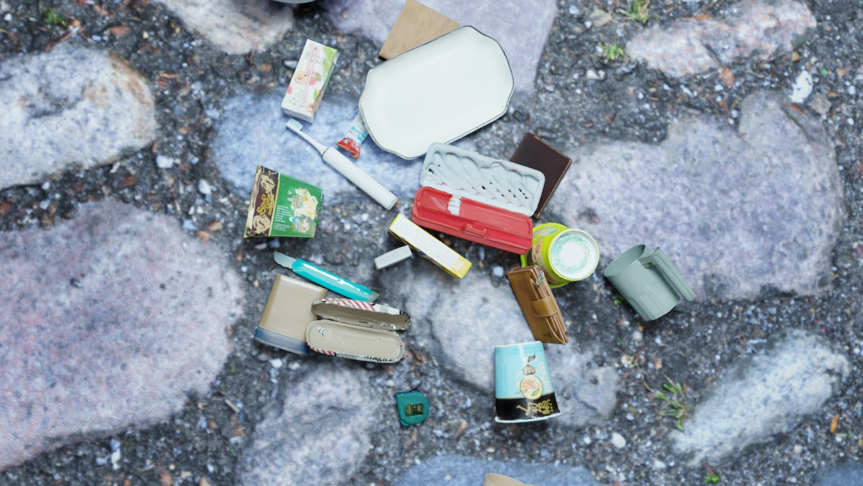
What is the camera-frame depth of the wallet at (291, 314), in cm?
100.0
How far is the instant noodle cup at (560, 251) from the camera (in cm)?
100.1
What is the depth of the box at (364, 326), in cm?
98.1
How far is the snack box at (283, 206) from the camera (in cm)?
97.4
